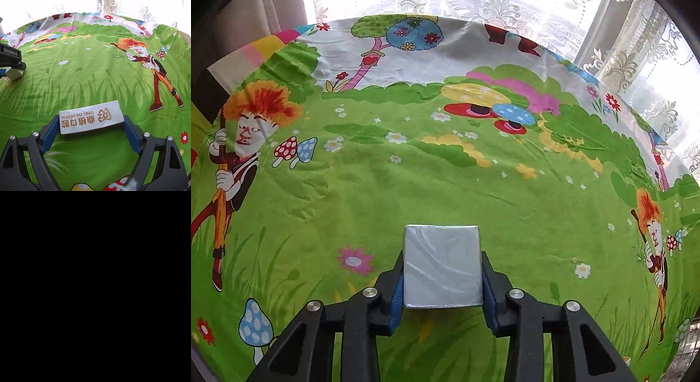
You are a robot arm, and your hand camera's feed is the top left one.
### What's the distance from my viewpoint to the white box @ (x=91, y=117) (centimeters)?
Maybe 10.7cm.

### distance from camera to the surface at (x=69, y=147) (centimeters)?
Around 10.0cm.

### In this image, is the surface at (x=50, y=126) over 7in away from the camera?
No.

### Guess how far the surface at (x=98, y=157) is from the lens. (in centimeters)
About 9.6cm from the camera.

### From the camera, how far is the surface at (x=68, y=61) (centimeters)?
It's 17.8cm away.

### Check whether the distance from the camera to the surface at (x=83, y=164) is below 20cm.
Yes.

